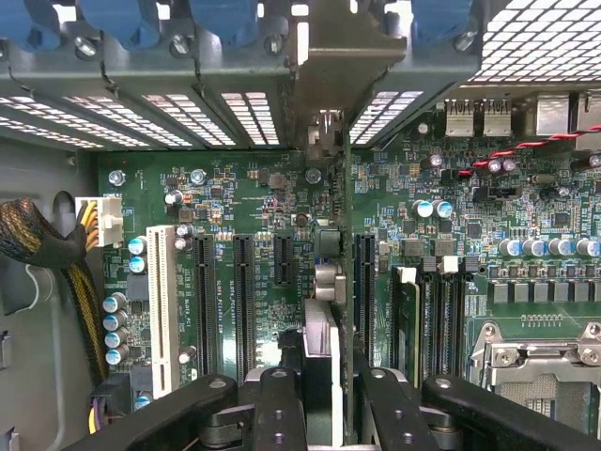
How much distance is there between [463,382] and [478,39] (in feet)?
0.281

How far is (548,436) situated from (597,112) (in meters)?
0.147

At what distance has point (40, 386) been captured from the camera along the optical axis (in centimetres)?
15.6

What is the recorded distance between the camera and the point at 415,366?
178 millimetres

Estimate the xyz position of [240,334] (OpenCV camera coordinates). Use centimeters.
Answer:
(-3.1, 5.4, 19.2)

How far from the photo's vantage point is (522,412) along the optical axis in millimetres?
85

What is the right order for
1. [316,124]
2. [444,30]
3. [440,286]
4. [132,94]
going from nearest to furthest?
[444,30] < [132,94] < [316,124] < [440,286]

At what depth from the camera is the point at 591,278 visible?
0.629 ft

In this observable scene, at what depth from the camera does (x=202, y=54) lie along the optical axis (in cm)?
7.9

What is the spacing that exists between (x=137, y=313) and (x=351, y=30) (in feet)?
0.564

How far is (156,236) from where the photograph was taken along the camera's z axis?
0.178 m

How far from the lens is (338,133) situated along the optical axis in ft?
0.405

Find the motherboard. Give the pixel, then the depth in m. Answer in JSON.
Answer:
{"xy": [282, 235], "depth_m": 0.189}

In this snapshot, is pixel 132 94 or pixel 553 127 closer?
pixel 132 94

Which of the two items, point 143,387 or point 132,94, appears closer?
point 132,94

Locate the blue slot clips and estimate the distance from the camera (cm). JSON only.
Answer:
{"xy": [225, 18], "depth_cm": 7.0}

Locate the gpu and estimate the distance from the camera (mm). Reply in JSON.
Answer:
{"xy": [346, 282], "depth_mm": 120}

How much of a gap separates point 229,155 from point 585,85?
6.26 inches

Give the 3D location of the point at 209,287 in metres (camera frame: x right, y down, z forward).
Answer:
(-0.046, 0.030, 0.190)

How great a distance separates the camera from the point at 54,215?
166 millimetres
